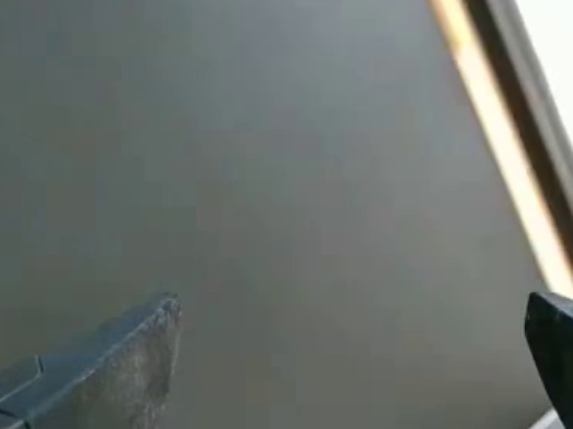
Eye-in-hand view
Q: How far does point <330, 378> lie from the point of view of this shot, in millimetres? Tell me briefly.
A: The distance between the lens and point <330, 378> is 220 mm.
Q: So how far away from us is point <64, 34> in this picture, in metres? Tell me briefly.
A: Along the camera's viewing axis, point <64, 34> is 0.208 m out.
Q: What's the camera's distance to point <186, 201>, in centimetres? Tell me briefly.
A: The distance from the camera to point <186, 201> is 21.2 cm.
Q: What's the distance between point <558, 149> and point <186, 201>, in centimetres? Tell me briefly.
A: The vector from point <558, 149> to point <186, 201> has a length of 20.0 cm.
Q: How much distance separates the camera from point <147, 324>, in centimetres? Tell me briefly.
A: From the lens, point <147, 324> is about 8.9 cm away.
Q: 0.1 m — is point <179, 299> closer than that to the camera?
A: no
